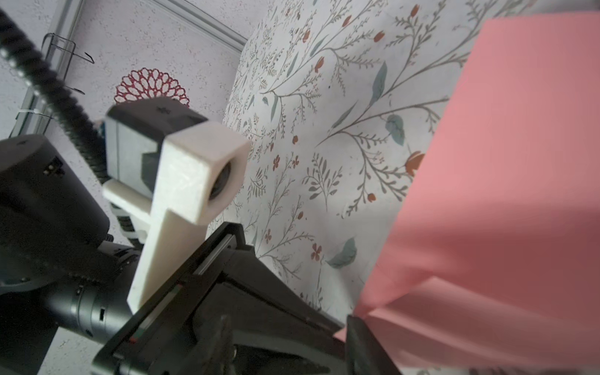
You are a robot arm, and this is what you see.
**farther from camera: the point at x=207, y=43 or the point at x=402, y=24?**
the point at x=207, y=43

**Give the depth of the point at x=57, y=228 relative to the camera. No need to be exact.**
12 cm

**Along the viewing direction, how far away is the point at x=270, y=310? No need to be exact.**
12 cm

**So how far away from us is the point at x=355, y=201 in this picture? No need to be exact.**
16 cm

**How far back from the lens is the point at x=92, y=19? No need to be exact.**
55 cm

